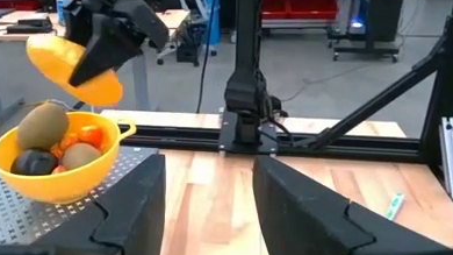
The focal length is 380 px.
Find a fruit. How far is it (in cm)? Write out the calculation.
Pixel: (83, 153)
Edge pixels: (61, 164), (93, 147)
Span in pixels = sqrt((93 - 61)^2 + (164 - 147)^2) = 36 px
Actual span ≈ 4.2 cm
Depth = focal length * actual span / span in pixels = 380 * 4.2 / 36 = 44.3 cm
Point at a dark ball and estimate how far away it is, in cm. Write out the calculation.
Pixel: (36, 163)
Edge pixels: (13, 162), (57, 162)
Span in pixels = 57 - 13 = 44 px
Actual span ≈ 4.9 cm
Depth = focal length * actual span / span in pixels = 380 * 4.9 / 44 = 42.3 cm
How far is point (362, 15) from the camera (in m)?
4.01
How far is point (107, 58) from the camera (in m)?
0.40
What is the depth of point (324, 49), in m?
4.30
